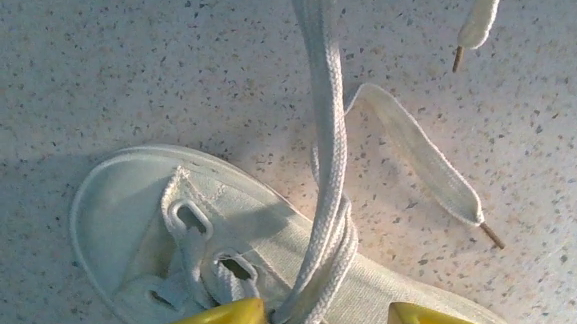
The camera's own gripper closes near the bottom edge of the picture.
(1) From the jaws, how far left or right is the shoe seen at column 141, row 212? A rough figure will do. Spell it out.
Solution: left by eight centimetres
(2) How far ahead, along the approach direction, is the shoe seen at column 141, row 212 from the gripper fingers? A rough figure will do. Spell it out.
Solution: eight centimetres
